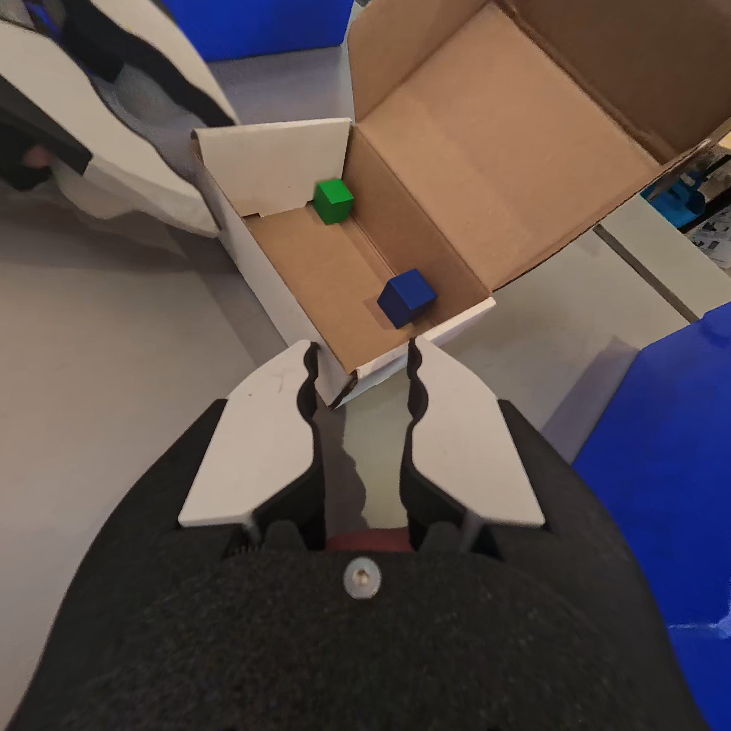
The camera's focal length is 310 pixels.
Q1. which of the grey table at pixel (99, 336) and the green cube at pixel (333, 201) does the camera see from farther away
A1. Probably the green cube.

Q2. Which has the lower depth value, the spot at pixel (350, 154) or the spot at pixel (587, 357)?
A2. It's the spot at pixel (350, 154).

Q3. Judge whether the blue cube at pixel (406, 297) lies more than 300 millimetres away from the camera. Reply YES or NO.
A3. NO

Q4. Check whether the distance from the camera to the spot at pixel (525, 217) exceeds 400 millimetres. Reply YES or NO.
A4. NO

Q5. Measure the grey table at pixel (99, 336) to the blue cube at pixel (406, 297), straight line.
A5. 169 millimetres or so.

